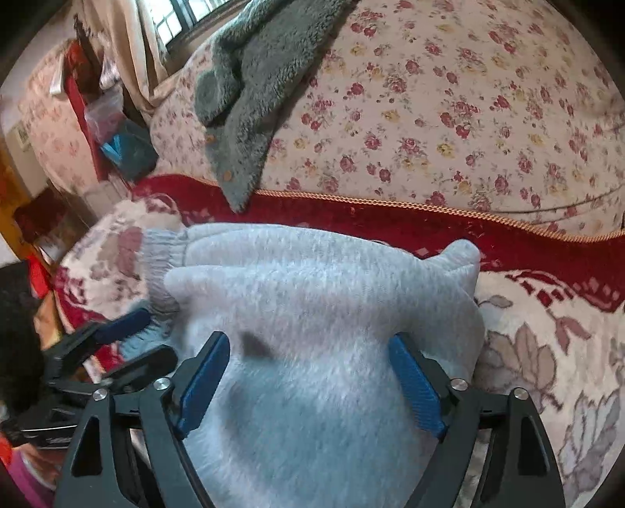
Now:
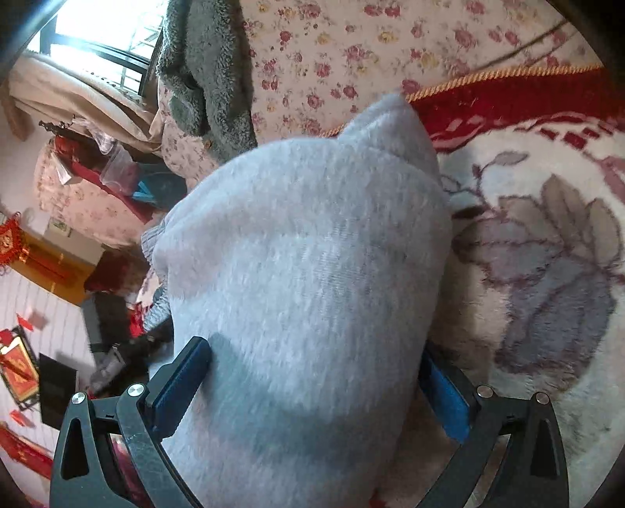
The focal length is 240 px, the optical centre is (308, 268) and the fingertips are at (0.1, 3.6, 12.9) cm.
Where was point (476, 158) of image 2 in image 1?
[476, 292]
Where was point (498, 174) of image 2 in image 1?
[490, 312]
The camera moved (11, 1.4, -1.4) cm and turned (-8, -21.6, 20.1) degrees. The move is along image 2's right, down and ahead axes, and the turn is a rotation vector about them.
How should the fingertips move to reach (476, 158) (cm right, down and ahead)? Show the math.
In image 1: (476, 292)
Lens distortion: too large to triangulate
Depth ≈ 15.0 cm
Right of the camera ≈ 14.2 cm
Down from the camera ≈ -9.4 cm
Offset = (right, down, depth) − fingertips = (14.2, -9.4, 15.0) − (0.1, 3.6, 12.9) = (14.1, -13.0, 2.1) cm
Would the fingertips close on that exact spot? no
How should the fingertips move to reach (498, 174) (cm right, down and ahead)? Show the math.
In image 1: (490, 312)
Lens distortion: too large to triangulate
Depth ≈ 12.5 cm
Right of the camera ≈ 14.0 cm
Down from the camera ≈ -6.9 cm
Offset = (right, down, depth) − fingertips = (14.0, -6.9, 12.5) − (0.1, 3.6, 12.9) = (13.9, -10.5, -0.4) cm
Would the fingertips close on that exact spot? no
